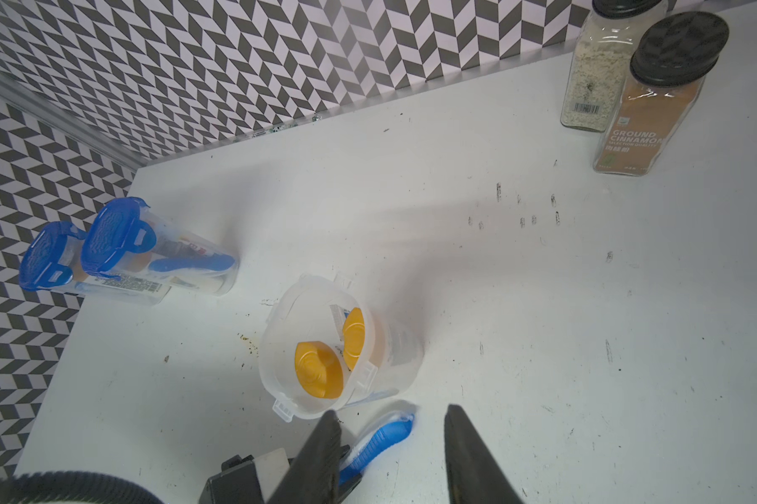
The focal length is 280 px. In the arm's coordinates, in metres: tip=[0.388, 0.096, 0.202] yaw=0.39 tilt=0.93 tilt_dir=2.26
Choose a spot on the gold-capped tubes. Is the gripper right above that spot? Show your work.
Gold-capped tubes: pixel (319, 369)
Spot straight below the gripper: (454, 408)
Error right in the image ≈ -0.062 m
Error up in the image ≈ 0.022 m
Image right, in the arm's axes = (cos(yaw), sin(yaw)) = (cos(0.39), sin(0.39)) = (0.925, 0.380)
Image up, in the arm's axes = (-sin(yaw), cos(yaw)) = (-0.380, 0.925)
Move = error right * image right + error up * image up = -0.062 * (0.925, 0.380) + 0.022 * (-0.380, 0.925) = (-0.066, -0.003) m
Target = tip + move = (0.388, 0.096) + (-0.066, -0.003) = (0.322, 0.093) m
Length of the move = sqrt((-0.066)^2 + (-0.003)^2) = 0.066 m
Lined up (within 0.02 m)? 0.066 >= 0.02, so no
